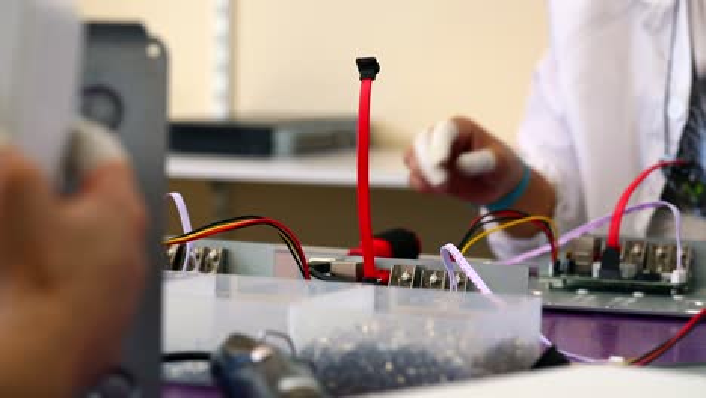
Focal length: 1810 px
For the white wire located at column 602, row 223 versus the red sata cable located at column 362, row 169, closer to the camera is the red sata cable.
